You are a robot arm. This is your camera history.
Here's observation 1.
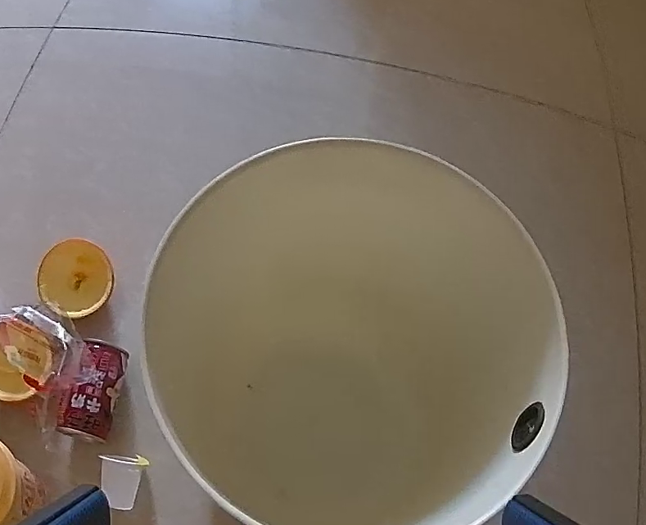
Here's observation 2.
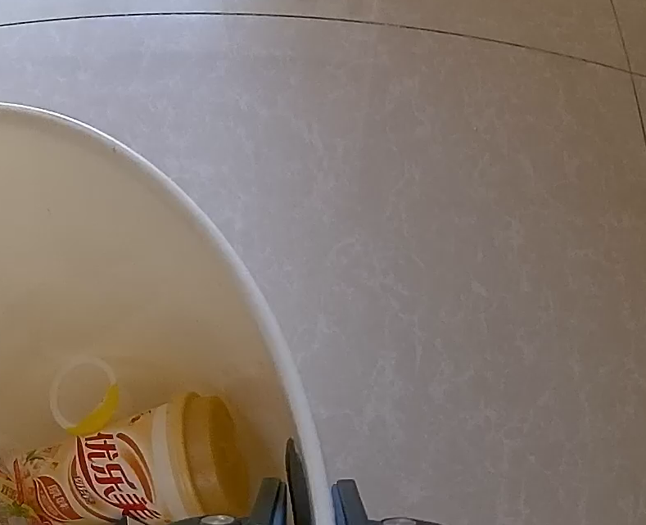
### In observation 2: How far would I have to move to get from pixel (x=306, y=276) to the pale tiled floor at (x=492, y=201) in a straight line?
around 0.152 m

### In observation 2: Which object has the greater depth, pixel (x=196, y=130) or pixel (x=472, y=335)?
pixel (x=196, y=130)

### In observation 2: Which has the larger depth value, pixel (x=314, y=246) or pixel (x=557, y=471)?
pixel (x=314, y=246)

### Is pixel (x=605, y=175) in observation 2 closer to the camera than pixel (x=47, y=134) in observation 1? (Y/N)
Y

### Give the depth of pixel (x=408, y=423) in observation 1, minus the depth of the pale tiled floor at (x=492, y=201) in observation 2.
0.086 m

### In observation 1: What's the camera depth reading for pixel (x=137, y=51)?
around 0.724 m

